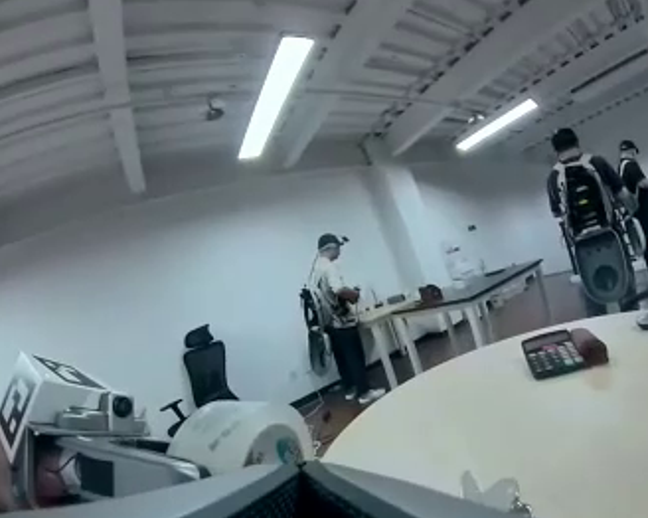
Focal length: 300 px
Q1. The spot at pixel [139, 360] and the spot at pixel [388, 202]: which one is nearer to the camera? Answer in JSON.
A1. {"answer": "spot at pixel [139, 360]"}

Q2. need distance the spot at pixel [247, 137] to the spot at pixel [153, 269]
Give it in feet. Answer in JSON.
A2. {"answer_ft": 4.9}

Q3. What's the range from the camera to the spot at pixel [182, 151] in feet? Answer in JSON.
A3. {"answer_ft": 9.5}

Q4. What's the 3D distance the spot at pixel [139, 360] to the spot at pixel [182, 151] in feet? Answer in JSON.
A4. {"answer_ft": 7.0}

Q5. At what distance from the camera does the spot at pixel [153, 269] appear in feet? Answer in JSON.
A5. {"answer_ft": 8.4}

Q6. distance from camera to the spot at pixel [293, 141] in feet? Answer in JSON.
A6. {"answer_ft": 10.5}

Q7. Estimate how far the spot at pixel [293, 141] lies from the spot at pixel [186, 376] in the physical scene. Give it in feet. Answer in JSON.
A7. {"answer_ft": 8.7}

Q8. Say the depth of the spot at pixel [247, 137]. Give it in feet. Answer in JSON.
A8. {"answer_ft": 7.2}

